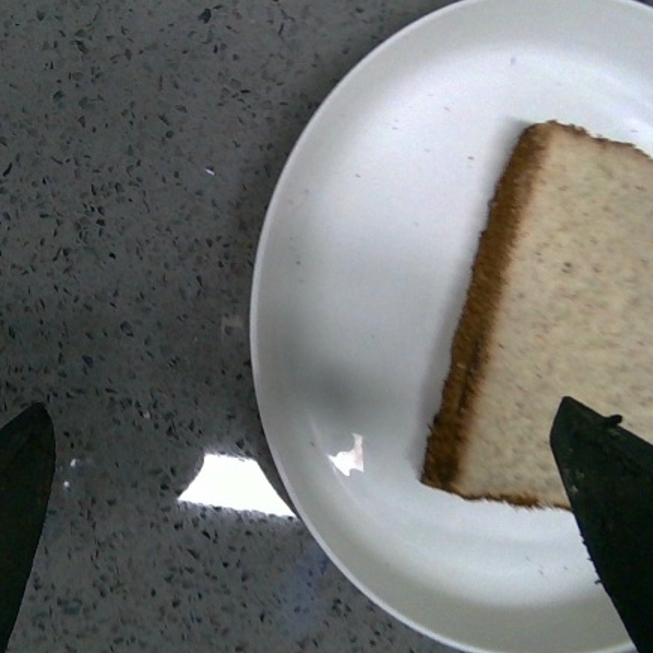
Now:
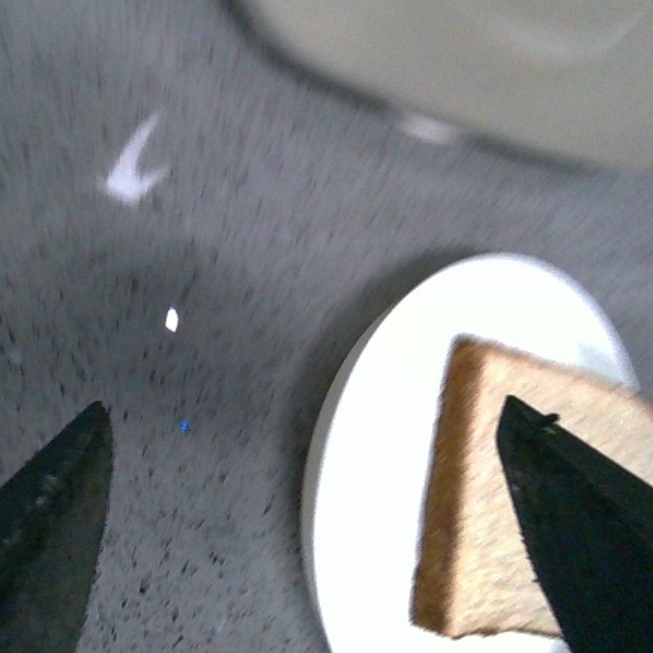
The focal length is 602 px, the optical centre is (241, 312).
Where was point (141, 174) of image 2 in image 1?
out of view
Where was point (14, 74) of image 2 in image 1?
out of view
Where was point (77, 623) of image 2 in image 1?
on the gripper
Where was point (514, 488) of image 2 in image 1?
on the gripper
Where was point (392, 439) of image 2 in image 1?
out of view
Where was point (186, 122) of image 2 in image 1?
out of view
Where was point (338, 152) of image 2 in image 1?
out of view
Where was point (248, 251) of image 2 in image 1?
out of view
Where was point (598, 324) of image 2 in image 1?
out of view
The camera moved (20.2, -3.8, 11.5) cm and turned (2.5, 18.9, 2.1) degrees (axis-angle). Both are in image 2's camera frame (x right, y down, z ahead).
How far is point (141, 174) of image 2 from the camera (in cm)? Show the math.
In image 1: out of view, so can't triangulate
Depth ≈ 18.1 cm
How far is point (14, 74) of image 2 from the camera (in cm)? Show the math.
In image 1: out of view, so can't triangulate
Depth ≈ 16.5 cm
